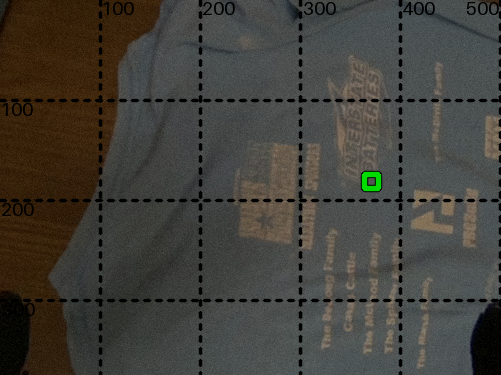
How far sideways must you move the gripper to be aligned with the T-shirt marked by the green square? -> right by 110 mm
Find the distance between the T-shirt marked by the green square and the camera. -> approximately 449 mm
